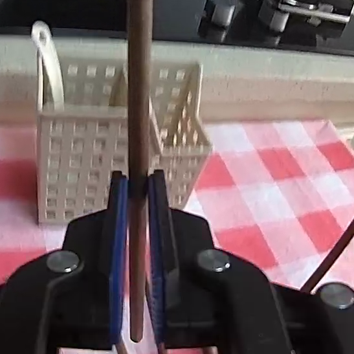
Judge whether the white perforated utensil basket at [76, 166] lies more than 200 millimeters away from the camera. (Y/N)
Y

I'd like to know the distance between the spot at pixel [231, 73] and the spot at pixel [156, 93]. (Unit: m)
0.138 meters

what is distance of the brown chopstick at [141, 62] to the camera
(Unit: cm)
10.3 centimeters

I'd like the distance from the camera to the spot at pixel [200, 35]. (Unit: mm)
517 millimeters

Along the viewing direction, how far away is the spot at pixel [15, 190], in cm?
38.6 centimeters

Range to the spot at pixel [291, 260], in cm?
41.7 centimeters

